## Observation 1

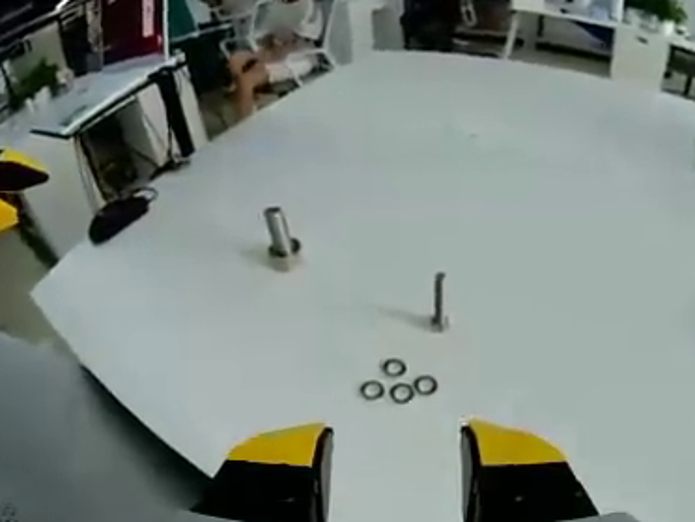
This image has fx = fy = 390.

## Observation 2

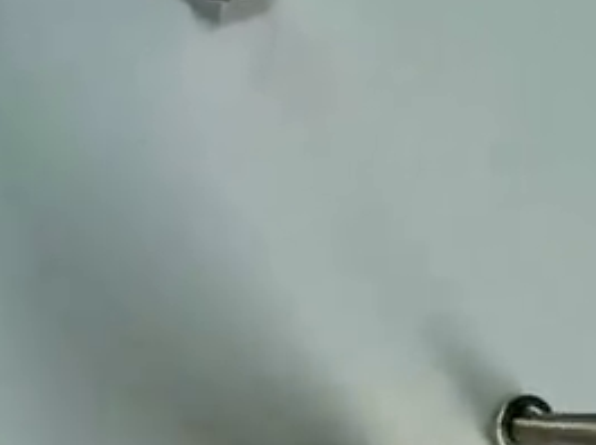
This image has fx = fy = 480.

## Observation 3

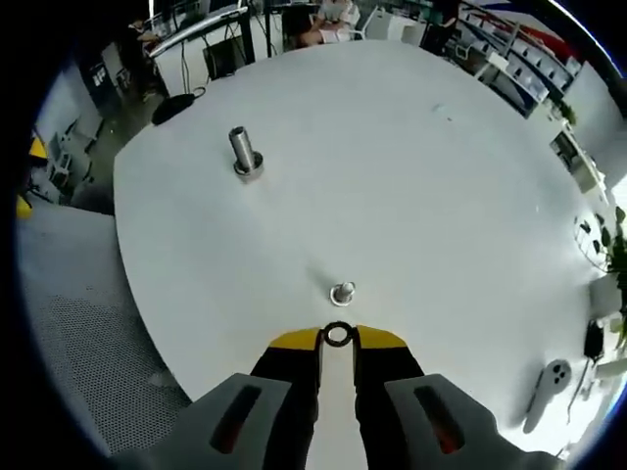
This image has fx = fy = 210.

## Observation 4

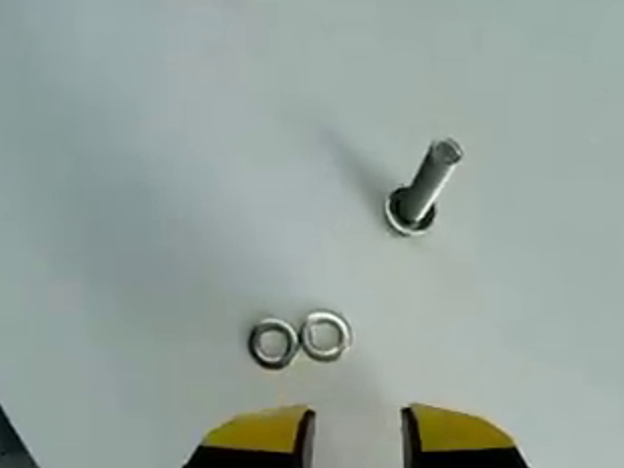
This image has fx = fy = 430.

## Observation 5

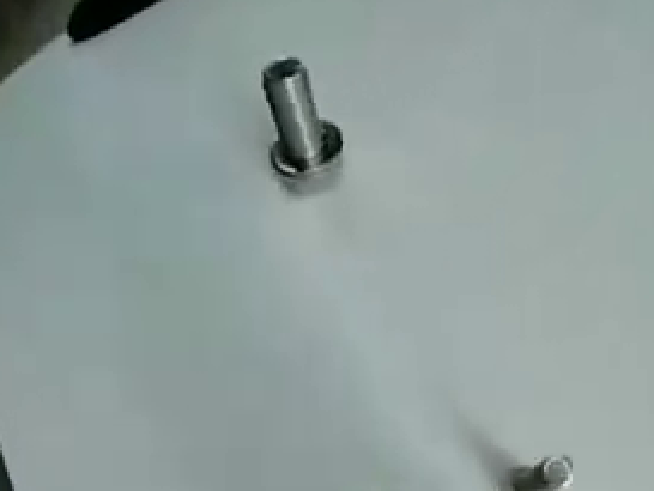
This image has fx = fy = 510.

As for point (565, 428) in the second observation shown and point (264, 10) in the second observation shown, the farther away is point (264, 10) in the second observation shown.
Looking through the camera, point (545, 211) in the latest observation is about 22 cm away.
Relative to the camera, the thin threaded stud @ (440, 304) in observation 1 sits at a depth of 31 cm.
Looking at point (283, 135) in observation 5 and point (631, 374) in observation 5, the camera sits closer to point (631, 374) in observation 5.
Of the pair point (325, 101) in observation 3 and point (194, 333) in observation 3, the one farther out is point (325, 101) in observation 3.
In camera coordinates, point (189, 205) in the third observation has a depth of 21 cm.
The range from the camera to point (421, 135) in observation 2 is 15 cm.
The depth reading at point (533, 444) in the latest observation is 17 cm.
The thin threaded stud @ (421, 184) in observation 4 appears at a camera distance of 13 cm.
